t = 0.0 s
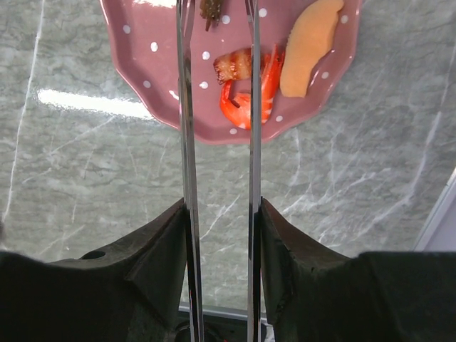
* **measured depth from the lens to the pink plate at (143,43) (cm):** 23.3
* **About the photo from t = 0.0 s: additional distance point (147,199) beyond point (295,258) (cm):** 24.9
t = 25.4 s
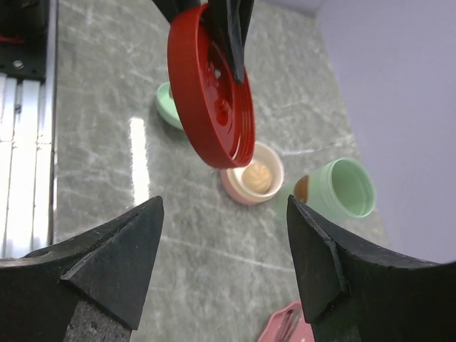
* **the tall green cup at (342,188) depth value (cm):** 53.9
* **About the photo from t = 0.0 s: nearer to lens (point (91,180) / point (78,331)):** point (78,331)
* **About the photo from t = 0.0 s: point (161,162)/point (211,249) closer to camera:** point (161,162)
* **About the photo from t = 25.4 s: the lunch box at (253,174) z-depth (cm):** 52.1
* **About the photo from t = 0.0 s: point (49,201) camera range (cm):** 33.0
